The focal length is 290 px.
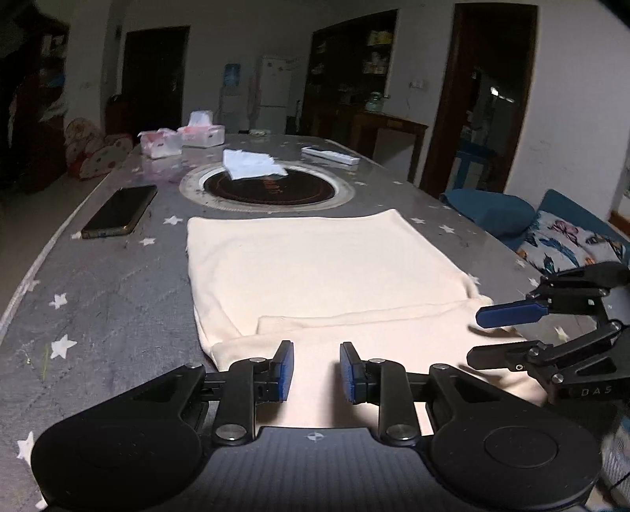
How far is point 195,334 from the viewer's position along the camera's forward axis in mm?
196

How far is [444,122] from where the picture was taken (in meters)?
2.081

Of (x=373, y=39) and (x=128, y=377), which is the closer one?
(x=128, y=377)

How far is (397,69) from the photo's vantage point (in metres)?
2.357

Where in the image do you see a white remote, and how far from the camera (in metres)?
(331,155), 0.708 metres

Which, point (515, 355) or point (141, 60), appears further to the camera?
point (141, 60)

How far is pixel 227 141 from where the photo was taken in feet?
2.601

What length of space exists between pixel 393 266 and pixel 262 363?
219mm

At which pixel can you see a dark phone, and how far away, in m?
[118,212], 0.324 m

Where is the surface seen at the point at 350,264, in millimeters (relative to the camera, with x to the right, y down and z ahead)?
(33, -13, 293)

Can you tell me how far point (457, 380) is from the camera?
84 mm

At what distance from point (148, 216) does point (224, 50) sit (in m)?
4.696

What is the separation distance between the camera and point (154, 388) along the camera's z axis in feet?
0.241

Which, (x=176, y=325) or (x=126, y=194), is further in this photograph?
(x=126, y=194)

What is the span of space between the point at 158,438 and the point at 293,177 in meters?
0.554

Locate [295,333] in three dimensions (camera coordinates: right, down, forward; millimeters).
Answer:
(-14, 37, 190)

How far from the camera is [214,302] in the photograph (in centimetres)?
21.3

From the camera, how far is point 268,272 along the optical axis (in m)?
0.262

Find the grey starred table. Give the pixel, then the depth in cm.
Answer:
(110, 299), 20.7 cm

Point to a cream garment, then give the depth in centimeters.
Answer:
(315, 264), 28.4 centimeters

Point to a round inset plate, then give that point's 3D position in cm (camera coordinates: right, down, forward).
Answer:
(268, 189), at (-8.3, -15.0, 48.0)

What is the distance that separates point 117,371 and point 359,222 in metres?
0.322
